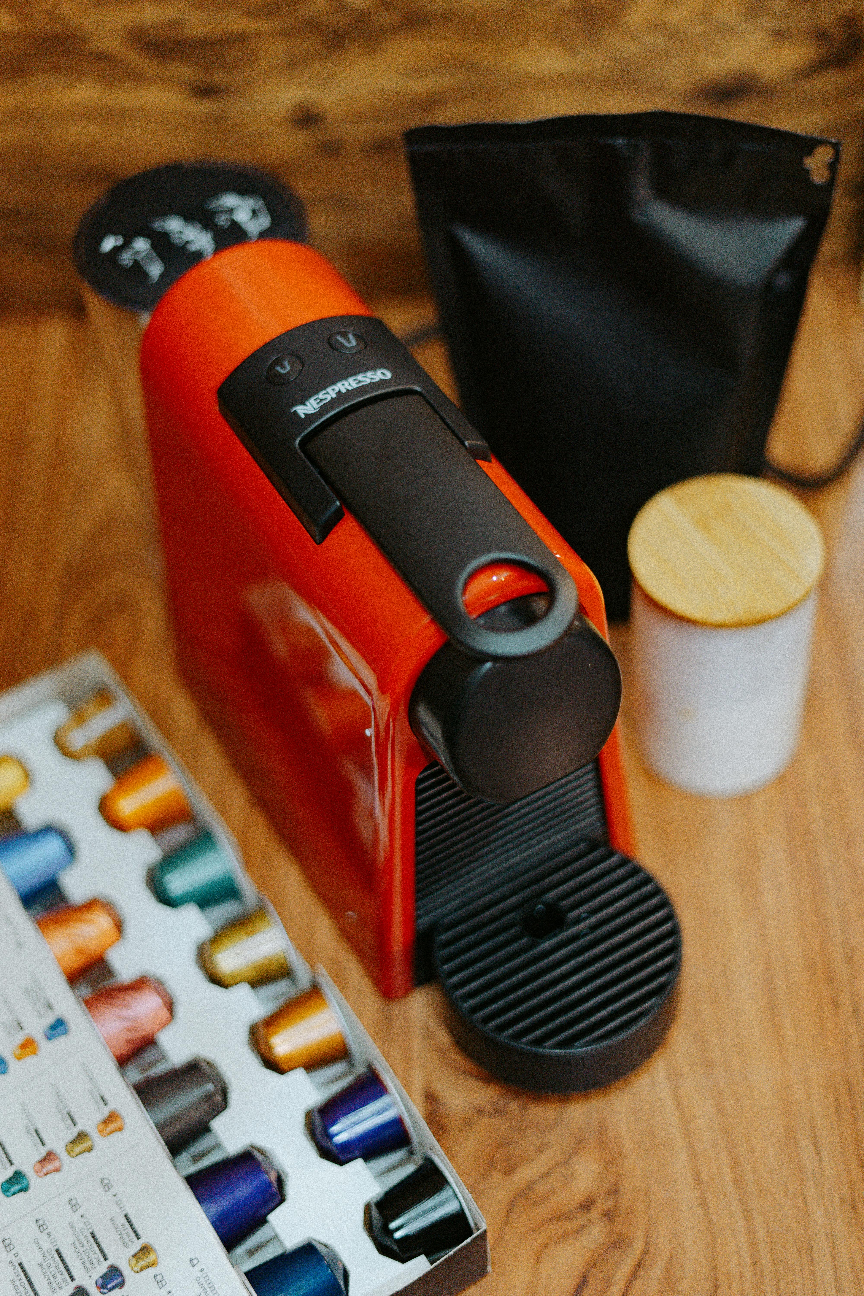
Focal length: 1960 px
Depth estimate for the white canister @ 722,629, please. 694 mm.
Depth to the black foil pouch @ 619,299, please. 739 mm.
I want to know how far the point at 744,238 is from the camera. 722 mm.
Can you tell how far the black drip tray @ 564,972 is from the camera? 678 mm.
Camera distance of the coffee capsule @ 419,1216? 637 mm.
